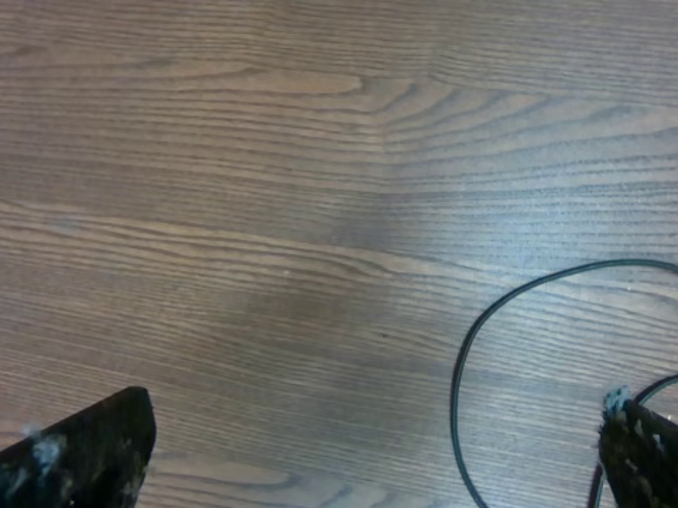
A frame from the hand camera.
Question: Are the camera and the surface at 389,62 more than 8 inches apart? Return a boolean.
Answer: True

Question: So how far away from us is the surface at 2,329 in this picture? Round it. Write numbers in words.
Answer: Fifteen inches.

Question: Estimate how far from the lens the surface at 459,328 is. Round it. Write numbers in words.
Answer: Twelve inches.

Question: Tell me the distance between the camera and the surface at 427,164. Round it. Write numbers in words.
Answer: Twelve inches.

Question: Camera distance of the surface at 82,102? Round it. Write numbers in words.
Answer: Fifteen inches.

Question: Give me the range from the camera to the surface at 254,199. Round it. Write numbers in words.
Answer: Thirteen inches.

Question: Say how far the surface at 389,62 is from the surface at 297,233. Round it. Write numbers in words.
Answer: Five inches.

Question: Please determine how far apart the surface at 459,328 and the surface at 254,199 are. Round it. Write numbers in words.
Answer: Seven inches.

